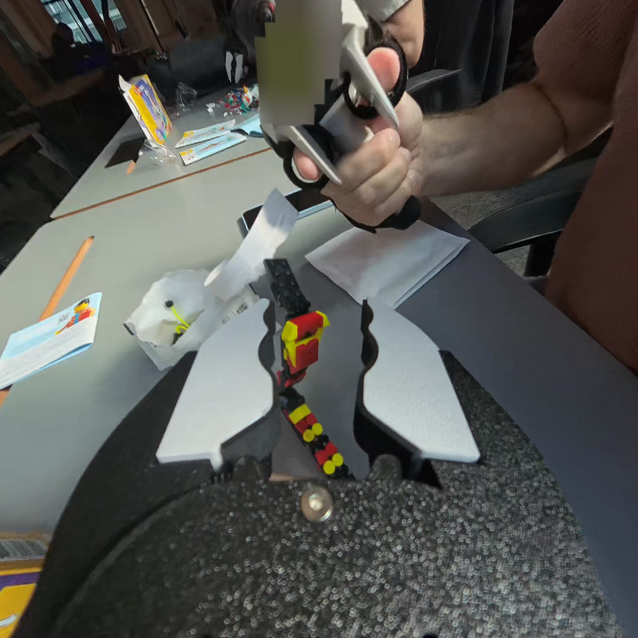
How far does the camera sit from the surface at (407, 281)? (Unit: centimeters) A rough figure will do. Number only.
29

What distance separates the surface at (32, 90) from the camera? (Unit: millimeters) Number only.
3346

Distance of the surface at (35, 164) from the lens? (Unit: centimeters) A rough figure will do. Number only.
279

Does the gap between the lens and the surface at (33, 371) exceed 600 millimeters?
no

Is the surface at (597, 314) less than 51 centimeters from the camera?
yes

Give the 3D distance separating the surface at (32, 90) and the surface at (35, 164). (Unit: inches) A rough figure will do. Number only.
59

